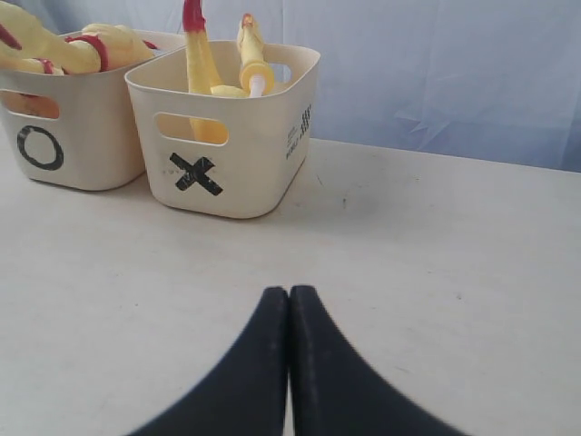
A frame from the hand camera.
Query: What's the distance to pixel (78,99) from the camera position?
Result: about 18.1 in
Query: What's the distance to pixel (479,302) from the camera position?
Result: about 15.6 in
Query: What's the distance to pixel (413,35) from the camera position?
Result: about 27.9 in
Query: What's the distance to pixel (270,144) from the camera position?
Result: about 17.7 in
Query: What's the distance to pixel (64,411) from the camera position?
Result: about 11.7 in
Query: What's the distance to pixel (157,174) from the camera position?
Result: about 19.1 in
